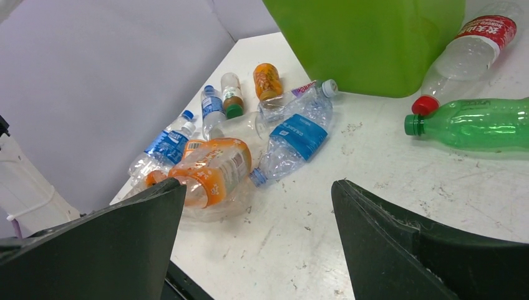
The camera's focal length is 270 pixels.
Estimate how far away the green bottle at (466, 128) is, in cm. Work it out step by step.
Actual span ~ 6.2 cm
Edges: (466, 100), (467, 149)
Span in the image = sqrt((467 - 466)**2 + (149 - 100)**2) = 49 px
Depth = focal length * actual span / span in the image = 270 * 6.2 / 49 = 34.2 cm
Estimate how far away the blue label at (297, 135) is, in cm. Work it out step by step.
Actual span ~ 5.9 cm
Edges: (291, 145), (309, 119)
Span in the image = sqrt((309 - 291)**2 + (145 - 119)**2) = 32 px
Depth = focal length * actual span / span in the image = 270 * 5.9 / 32 = 49.8 cm
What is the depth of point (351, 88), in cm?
51.8
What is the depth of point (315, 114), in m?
0.49
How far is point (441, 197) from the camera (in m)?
0.33
